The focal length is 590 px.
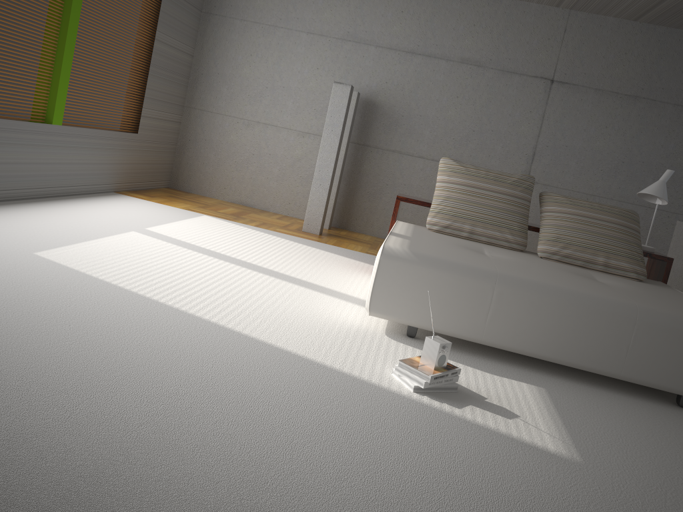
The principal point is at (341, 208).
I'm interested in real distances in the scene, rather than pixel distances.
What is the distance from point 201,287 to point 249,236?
6.60ft

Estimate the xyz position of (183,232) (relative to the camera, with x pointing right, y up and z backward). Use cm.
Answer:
(-137, -20, -512)

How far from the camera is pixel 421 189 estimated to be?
7305 millimetres

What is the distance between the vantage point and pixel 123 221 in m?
5.01

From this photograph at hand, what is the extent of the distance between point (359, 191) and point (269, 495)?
5835 mm

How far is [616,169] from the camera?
22.8 feet

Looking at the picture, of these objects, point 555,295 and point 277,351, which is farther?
point 555,295

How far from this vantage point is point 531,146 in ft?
23.2

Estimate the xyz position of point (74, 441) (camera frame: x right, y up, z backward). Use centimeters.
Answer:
(-79, -69, -175)

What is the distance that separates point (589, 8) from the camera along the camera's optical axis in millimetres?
6698

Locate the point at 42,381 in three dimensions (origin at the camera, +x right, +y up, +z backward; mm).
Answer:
(-1044, -601, -2058)

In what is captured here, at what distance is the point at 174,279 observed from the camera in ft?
11.9

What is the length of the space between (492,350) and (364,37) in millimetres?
4761

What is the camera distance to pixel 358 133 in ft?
24.2

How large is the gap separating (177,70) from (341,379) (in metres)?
5.61

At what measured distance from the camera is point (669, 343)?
321cm

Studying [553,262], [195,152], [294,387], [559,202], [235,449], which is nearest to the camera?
[235,449]

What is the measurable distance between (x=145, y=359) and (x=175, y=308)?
2.33 feet

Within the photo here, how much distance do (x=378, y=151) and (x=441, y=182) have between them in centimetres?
262

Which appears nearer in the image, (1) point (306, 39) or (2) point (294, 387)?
(2) point (294, 387)

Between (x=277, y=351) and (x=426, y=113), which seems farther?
(x=426, y=113)

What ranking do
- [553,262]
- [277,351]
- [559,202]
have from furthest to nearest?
[559,202] > [553,262] > [277,351]

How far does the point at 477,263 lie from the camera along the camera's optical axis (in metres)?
3.49
